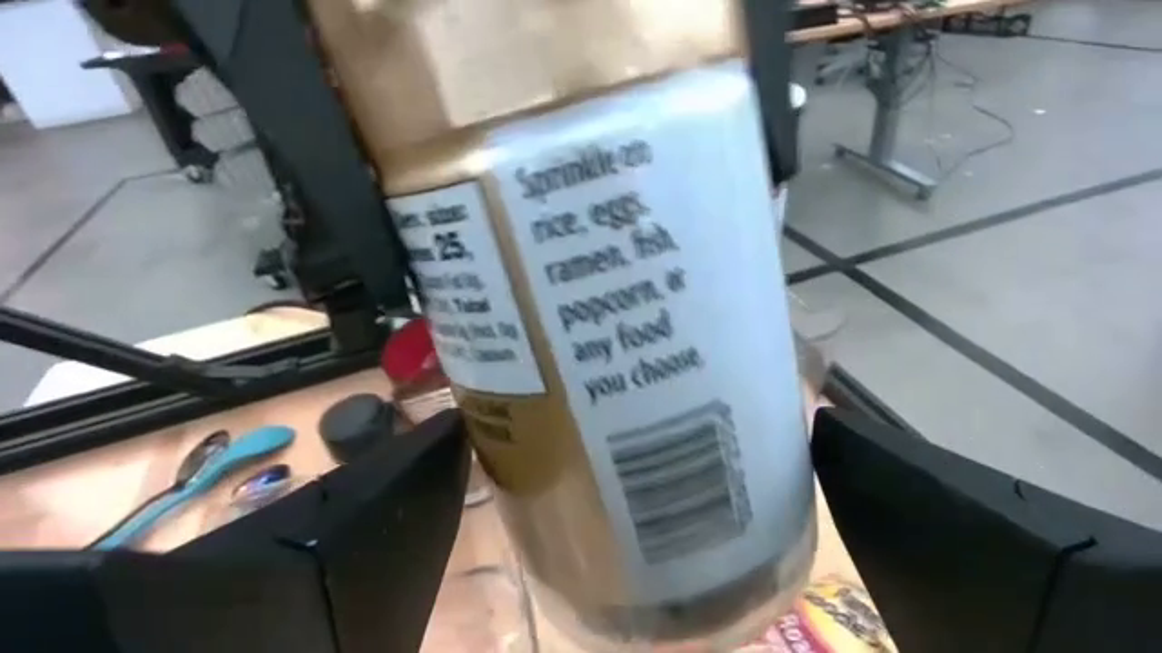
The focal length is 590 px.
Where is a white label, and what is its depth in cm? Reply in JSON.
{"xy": [438, 216], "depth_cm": 6.7}
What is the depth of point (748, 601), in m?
0.081
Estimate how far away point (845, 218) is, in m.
2.509
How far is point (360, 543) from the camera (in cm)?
6.5
